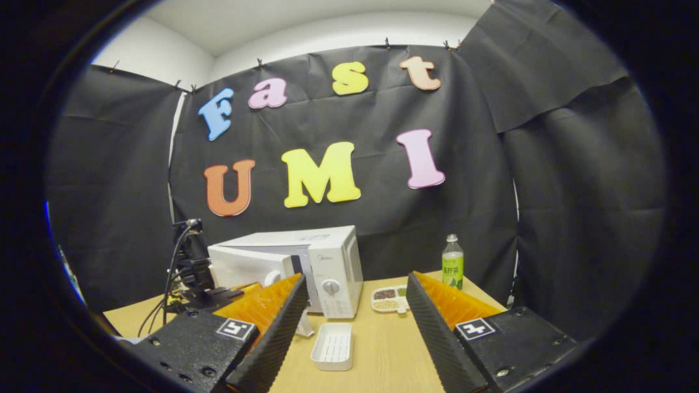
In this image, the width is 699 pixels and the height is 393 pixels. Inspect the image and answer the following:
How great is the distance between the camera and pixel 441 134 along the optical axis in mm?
855

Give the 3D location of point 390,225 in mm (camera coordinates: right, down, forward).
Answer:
(174, 140, 867)

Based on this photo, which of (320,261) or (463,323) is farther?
(320,261)

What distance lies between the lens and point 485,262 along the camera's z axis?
0.777m

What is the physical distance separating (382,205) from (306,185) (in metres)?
0.354

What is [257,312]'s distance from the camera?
0.088 meters

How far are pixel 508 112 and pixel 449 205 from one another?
1.931 ft

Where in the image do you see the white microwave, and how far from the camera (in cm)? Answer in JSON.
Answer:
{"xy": [322, 246], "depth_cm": 48.0}

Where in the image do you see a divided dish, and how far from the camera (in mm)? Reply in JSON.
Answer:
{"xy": [387, 299], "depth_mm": 554}

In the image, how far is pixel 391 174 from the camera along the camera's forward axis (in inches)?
34.79

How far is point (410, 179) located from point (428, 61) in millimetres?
836

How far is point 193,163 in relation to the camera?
2.851ft

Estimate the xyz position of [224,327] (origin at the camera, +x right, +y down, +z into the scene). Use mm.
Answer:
(-56, 66, 61)

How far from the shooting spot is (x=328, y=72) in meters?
0.975

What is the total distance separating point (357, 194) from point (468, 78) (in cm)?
98.2

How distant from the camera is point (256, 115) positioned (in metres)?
0.963

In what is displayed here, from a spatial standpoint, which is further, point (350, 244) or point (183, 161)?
point (183, 161)

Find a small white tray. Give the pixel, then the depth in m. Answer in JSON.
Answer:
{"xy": [332, 346], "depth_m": 0.329}

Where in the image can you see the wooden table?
(381,359)

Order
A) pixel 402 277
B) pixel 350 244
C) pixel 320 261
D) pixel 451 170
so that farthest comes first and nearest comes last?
pixel 451 170, pixel 402 277, pixel 350 244, pixel 320 261

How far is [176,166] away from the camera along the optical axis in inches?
32.87
